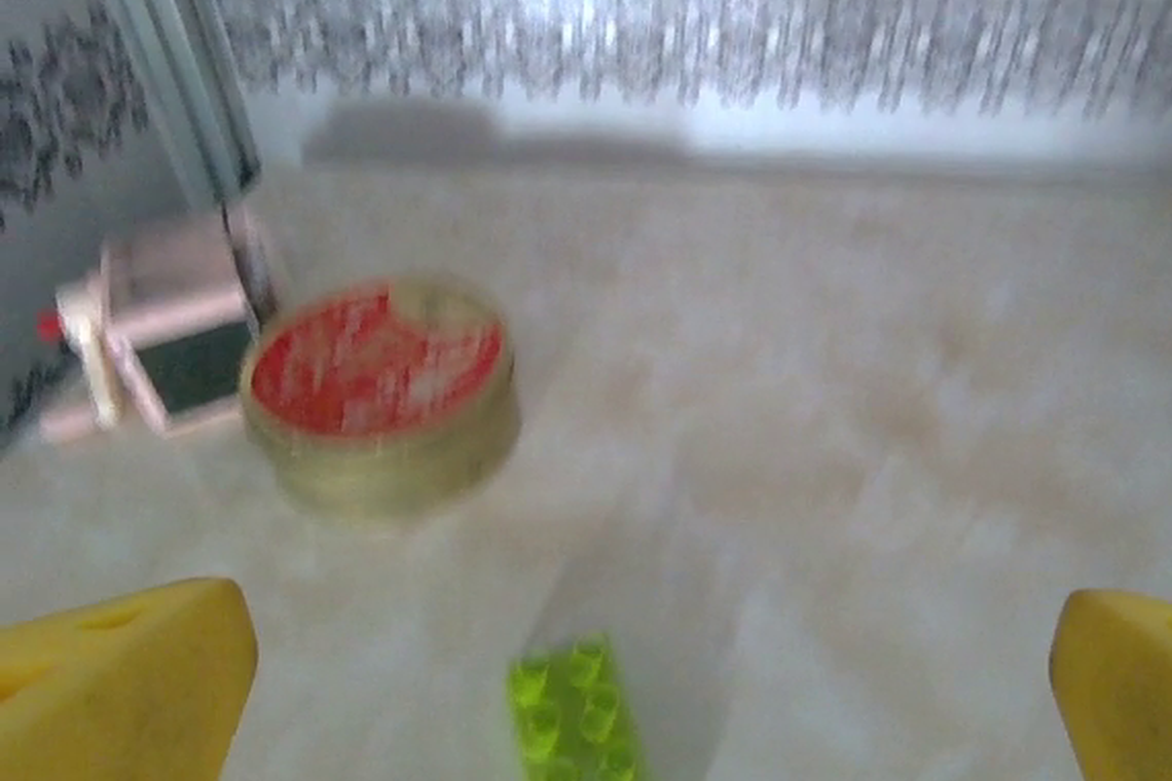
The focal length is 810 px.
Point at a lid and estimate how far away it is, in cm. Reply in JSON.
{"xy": [377, 366], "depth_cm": 29.3}
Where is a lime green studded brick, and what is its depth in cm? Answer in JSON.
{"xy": [578, 736], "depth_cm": 21.7}
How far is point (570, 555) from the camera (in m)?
0.276
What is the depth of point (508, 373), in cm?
30.4
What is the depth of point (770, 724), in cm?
23.0
